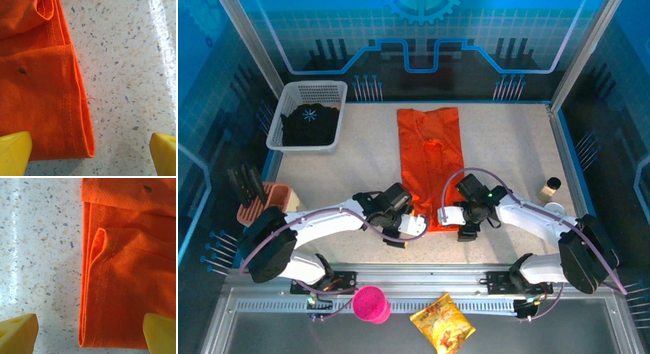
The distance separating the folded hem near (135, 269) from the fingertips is 0.057 m.
